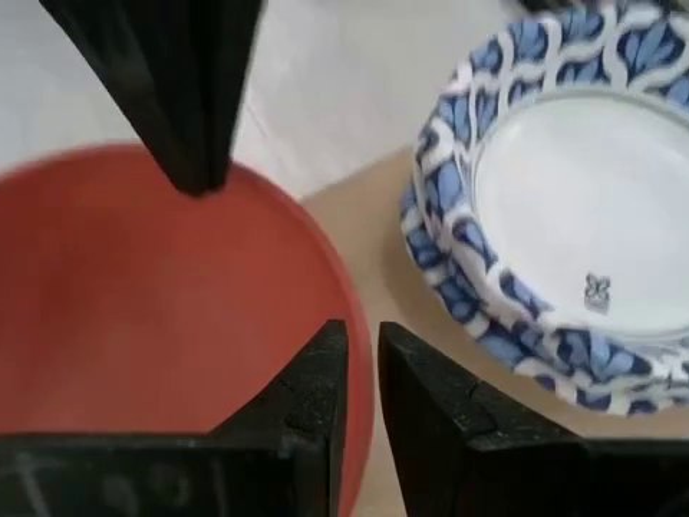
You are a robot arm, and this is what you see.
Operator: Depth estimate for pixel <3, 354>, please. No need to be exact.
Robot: 16 cm.
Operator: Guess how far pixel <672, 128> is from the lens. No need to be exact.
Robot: 24 cm.
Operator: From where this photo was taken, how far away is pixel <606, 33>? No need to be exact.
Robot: 23 cm.
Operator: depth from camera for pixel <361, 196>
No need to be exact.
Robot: 26 cm.
